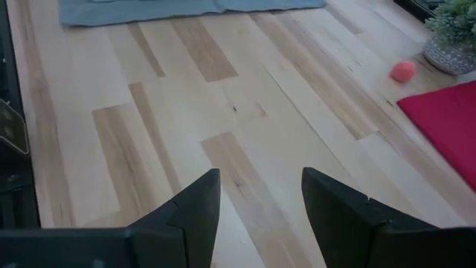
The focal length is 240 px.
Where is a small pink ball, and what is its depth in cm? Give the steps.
Location: (402, 74)
Opposite edges: (394, 66), (412, 75)
Apparent size = √((412 - 394)² + (75 - 66)²) = 20 px
Physical size ≈ 3.1 cm
Depth = focal length · physical size / apparent size = 240 · 3.1 / 20 = 37.2 cm
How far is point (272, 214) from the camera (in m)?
0.222
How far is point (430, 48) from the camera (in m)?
0.420
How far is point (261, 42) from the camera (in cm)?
36.8
